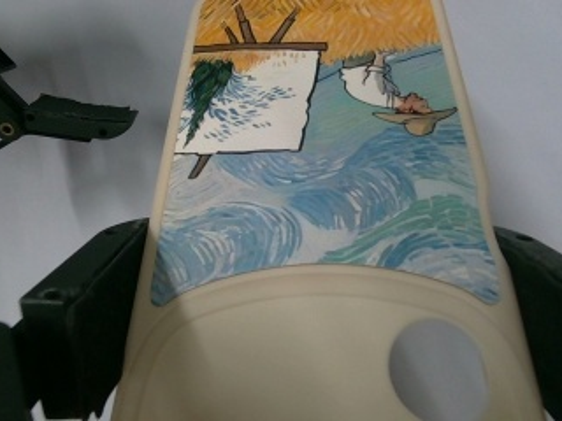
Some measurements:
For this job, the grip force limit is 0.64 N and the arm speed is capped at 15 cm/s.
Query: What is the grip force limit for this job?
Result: 0.64 N
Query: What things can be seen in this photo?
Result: A cream plastic piece with a painted scene and a round hole, dark gripper parts, and a pale surface.
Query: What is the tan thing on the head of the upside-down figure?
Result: A hat
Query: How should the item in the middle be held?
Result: Gently by its side edges
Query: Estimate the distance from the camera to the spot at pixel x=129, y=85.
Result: 22.4cm
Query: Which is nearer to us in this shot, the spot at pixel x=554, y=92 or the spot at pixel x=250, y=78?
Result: The spot at pixel x=250, y=78
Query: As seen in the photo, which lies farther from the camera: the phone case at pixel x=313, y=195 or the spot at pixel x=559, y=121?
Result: The spot at pixel x=559, y=121
